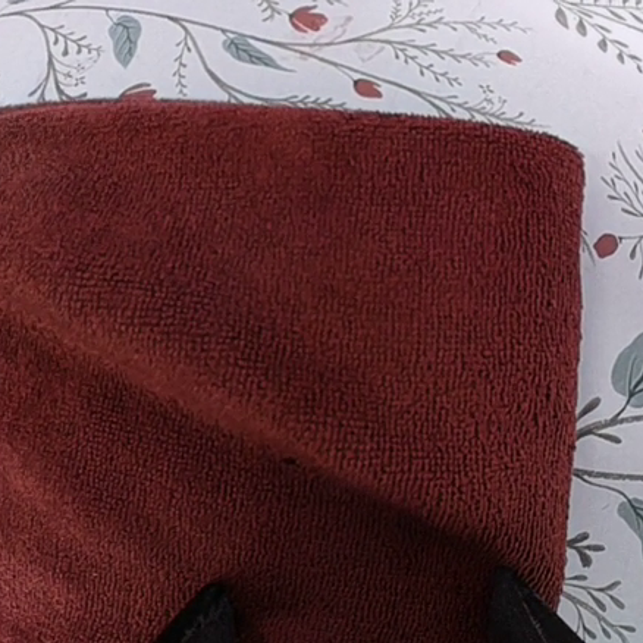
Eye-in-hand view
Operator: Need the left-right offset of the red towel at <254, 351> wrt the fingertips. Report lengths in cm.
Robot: Left: 2.0 centimeters
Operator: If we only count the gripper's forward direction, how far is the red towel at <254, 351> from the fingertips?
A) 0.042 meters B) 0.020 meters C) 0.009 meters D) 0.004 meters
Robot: B
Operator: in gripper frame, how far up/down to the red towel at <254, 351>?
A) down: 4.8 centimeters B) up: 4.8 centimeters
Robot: B
